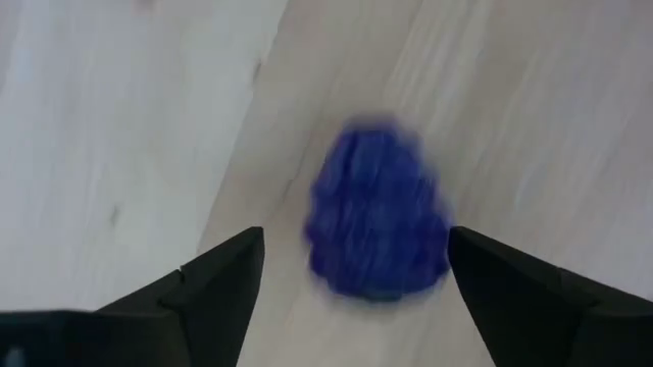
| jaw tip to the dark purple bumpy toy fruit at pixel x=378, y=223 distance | 1.6 centimeters |
